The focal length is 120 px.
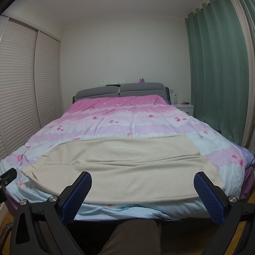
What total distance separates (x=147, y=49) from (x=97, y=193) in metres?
2.703

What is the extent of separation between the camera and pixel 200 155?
0.553 metres

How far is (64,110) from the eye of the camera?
2.650m

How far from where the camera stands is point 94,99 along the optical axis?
198.2cm

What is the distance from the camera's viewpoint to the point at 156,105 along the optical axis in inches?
62.29

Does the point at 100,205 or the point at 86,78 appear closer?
the point at 100,205

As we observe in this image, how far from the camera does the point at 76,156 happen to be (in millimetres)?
657

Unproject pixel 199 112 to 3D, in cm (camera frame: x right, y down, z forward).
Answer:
(136.2, -30.3, 209.6)

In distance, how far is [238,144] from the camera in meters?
1.144

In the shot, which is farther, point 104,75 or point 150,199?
point 104,75

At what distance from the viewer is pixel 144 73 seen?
241.5 centimetres

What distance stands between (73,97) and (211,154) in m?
2.523

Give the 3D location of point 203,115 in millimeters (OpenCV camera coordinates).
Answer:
(1387, -247, 1963)

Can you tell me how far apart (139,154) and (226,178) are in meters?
0.456

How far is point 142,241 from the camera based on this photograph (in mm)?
218

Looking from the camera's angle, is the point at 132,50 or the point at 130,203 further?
the point at 132,50

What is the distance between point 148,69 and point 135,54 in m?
0.443
